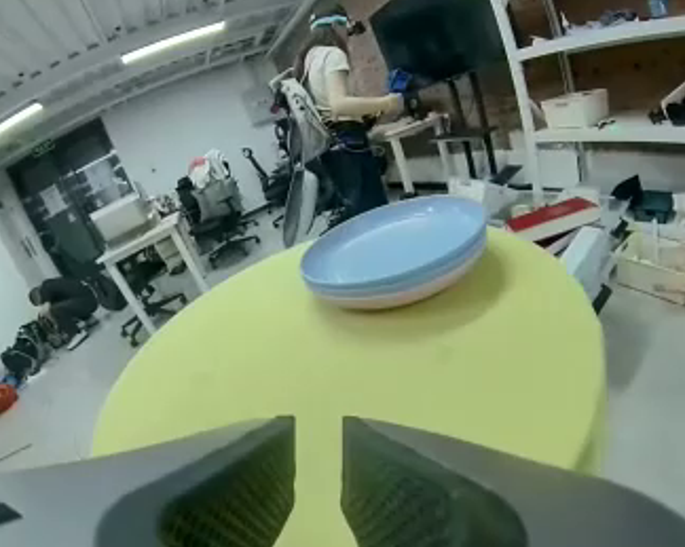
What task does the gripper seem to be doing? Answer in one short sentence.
It seems to be approaching the stacked plates, perhaps to pick one up.
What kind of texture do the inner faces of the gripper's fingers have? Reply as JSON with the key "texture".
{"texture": "grid-like ridges"}
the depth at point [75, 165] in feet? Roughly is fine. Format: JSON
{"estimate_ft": 13}
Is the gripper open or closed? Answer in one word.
Open
